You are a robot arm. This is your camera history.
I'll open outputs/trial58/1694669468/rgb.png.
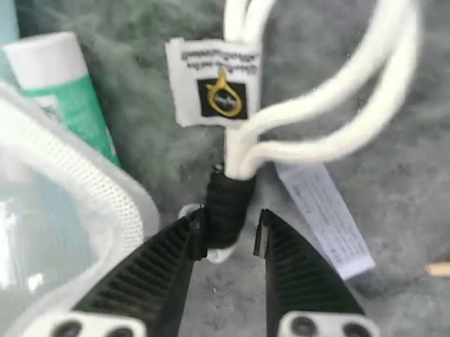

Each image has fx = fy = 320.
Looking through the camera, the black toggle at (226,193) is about 0.116 meters away.
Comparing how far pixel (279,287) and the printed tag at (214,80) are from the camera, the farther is the printed tag at (214,80).
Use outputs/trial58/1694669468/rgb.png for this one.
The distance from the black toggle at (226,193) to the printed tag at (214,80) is 0.041 meters.
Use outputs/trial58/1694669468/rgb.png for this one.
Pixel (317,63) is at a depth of 0.110 meters.
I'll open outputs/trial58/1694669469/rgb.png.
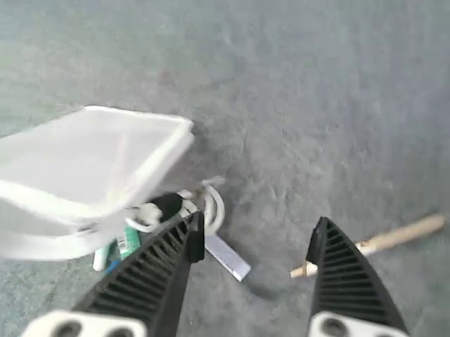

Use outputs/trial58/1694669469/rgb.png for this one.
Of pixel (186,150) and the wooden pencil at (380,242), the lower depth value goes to the wooden pencil at (380,242).
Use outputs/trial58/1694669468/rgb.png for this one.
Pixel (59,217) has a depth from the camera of 0.136 meters.
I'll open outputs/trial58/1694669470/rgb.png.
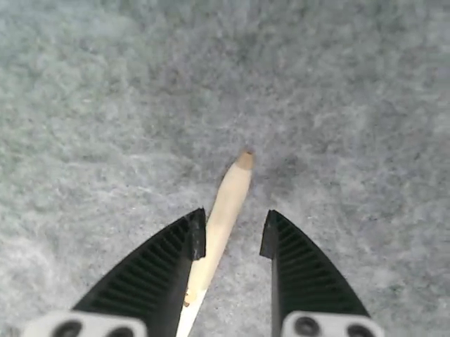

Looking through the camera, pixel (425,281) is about 0.143 meters away.
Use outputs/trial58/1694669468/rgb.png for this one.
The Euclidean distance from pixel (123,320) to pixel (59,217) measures 0.080 meters.
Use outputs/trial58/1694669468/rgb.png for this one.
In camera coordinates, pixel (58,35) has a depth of 0.097 meters.
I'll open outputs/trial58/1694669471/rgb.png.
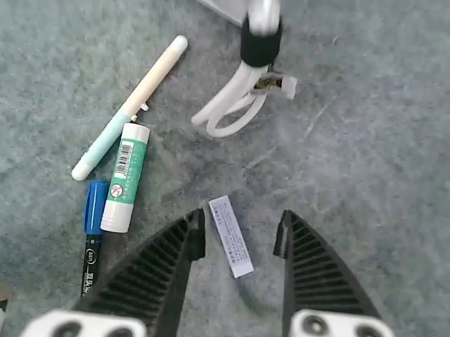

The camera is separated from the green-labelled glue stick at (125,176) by 0.243 meters.
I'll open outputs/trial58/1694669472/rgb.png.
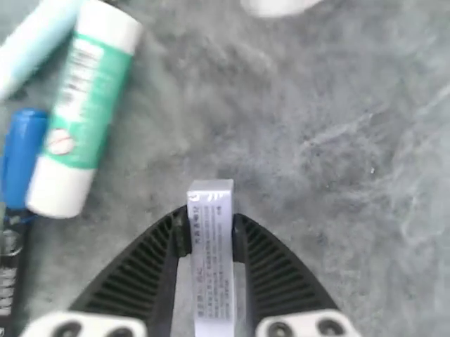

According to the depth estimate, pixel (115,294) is 0.086 meters from the camera.
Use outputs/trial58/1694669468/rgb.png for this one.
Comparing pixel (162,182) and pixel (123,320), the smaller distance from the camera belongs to pixel (123,320).
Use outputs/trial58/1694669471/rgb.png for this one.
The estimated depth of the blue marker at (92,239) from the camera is 0.240 meters.
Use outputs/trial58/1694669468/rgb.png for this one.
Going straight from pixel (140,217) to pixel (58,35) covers 0.062 meters.
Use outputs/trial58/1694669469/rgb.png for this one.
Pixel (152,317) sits 0.080 meters from the camera.
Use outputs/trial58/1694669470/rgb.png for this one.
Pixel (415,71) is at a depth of 0.109 meters.
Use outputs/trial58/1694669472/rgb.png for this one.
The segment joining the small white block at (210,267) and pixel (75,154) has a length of 0.069 meters.
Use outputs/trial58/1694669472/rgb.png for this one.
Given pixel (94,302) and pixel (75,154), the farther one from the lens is pixel (75,154).
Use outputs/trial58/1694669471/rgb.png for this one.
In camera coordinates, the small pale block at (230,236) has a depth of 0.251 meters.
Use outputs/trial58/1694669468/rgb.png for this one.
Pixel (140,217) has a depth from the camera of 0.109 meters.
